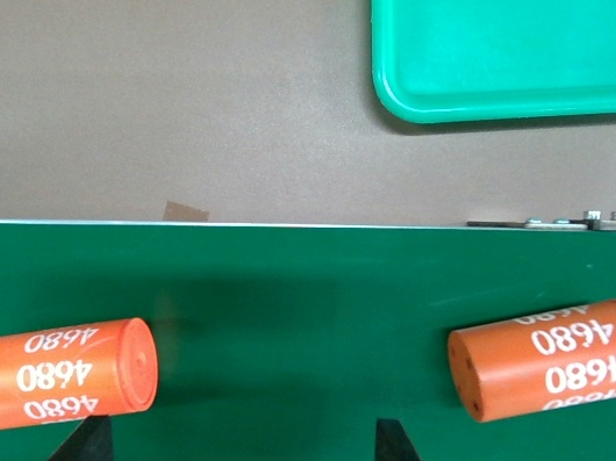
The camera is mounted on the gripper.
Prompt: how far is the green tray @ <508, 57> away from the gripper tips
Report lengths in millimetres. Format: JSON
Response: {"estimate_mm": 277}

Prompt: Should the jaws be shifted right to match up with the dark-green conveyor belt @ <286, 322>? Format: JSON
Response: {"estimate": true}

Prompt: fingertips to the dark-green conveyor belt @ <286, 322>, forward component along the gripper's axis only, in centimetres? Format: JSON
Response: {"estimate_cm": 7.7}

